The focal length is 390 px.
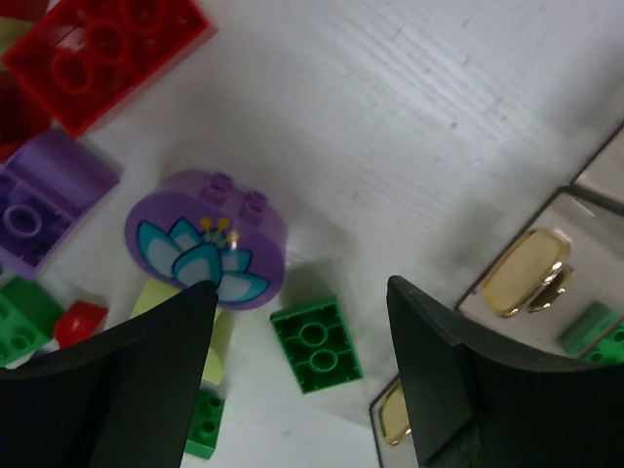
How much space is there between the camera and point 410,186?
6.81 inches

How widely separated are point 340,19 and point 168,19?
62 mm

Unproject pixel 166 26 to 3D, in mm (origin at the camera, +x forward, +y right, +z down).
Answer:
(126, -49, -70)

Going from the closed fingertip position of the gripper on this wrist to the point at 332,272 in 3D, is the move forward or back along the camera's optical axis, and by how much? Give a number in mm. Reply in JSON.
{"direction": "forward", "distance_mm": 39}

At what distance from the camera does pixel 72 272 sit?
0.595ft

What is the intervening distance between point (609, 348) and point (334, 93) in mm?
191

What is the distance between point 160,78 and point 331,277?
0.374ft

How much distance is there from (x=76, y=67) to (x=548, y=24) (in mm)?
176

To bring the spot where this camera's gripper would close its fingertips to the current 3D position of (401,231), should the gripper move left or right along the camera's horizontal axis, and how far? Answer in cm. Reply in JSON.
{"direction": "right", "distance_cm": 4.6}

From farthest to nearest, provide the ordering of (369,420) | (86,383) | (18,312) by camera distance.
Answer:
1. (369,420)
2. (18,312)
3. (86,383)

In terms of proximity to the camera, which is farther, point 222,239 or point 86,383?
point 222,239

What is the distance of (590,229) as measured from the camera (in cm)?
18.5

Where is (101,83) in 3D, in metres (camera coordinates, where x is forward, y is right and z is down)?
(0.133, -0.074, -0.053)

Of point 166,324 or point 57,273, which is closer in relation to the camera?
point 166,324

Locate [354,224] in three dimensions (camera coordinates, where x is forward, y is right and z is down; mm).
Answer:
(179, 19, -6)

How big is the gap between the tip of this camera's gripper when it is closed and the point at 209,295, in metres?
0.034

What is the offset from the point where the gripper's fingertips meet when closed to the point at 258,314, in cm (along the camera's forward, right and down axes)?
(4.7, -2.3, 2.0)

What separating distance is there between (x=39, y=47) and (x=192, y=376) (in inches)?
4.69

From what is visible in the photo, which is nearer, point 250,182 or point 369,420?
point 250,182

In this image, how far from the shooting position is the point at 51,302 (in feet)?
0.603

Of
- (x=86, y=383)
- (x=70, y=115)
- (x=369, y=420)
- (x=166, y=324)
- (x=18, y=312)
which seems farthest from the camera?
(x=369, y=420)

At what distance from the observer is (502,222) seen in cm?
18.2

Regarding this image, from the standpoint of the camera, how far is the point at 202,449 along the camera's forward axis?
192 millimetres

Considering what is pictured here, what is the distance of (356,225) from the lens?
179 mm

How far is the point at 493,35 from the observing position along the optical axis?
0.492 feet

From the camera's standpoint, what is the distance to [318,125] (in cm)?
16.0
